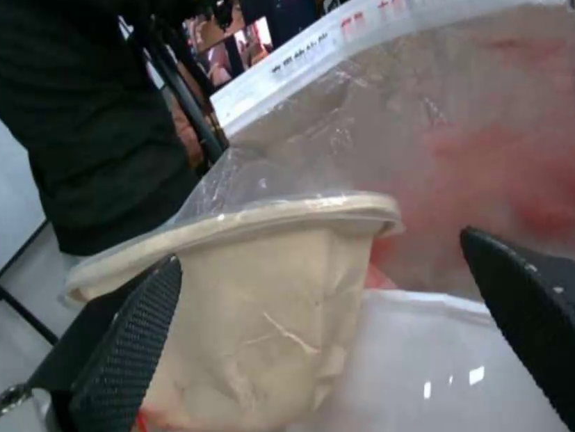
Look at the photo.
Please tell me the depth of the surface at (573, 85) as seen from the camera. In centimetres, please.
19.2
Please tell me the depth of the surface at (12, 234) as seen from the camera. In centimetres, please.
169.0
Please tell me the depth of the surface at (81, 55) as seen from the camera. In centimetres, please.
57.4
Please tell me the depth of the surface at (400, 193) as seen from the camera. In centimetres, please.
31.8
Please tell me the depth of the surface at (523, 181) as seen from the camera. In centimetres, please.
26.2
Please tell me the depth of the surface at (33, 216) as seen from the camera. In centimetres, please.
173.9
